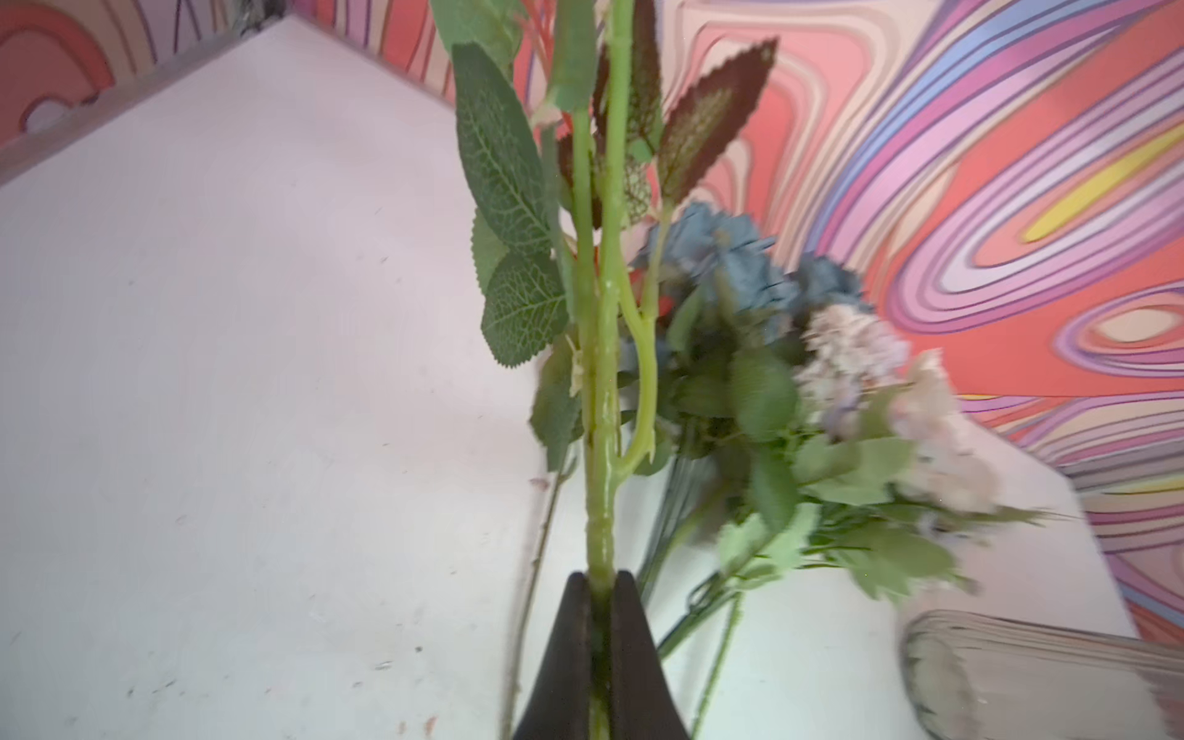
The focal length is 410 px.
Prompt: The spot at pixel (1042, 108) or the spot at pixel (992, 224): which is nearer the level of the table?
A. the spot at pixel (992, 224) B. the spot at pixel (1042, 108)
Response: A.

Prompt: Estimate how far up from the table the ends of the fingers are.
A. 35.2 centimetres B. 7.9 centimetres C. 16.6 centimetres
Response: C.

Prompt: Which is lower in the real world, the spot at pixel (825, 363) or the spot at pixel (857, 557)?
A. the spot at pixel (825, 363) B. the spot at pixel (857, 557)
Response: B.

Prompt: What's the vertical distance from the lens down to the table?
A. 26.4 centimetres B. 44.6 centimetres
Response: A.

